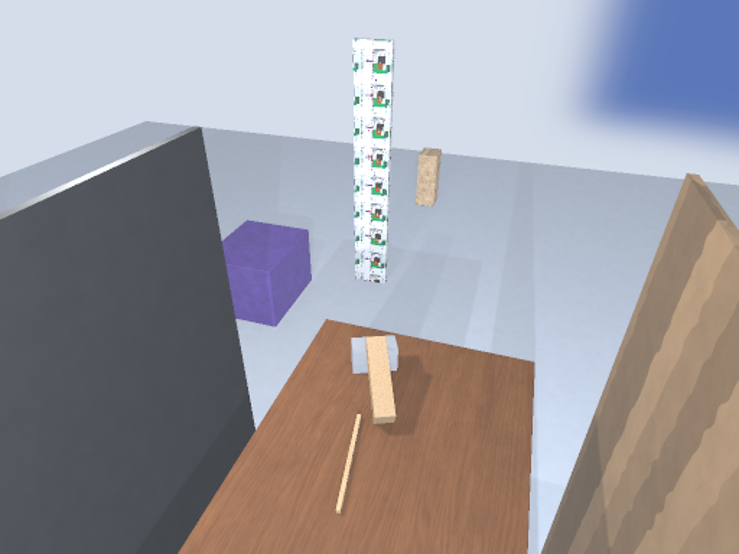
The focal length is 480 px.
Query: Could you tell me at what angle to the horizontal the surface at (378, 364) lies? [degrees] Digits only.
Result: 23
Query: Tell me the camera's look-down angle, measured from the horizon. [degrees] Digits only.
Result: 33
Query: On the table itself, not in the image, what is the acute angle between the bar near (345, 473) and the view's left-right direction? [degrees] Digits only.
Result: 81
